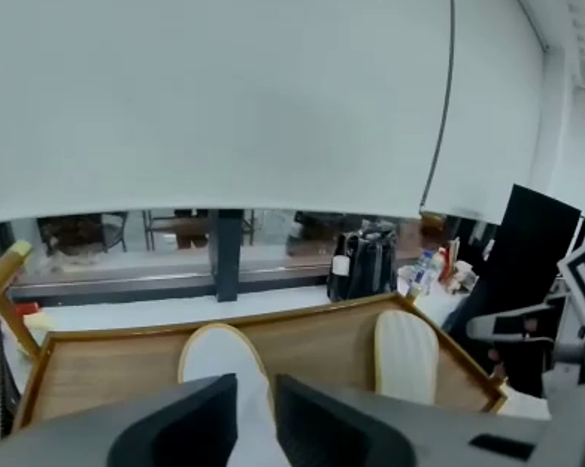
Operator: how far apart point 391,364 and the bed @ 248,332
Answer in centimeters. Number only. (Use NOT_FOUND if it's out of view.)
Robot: NOT_FOUND
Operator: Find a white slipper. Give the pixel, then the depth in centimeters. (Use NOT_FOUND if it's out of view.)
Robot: 223,358, 25.1 centimeters
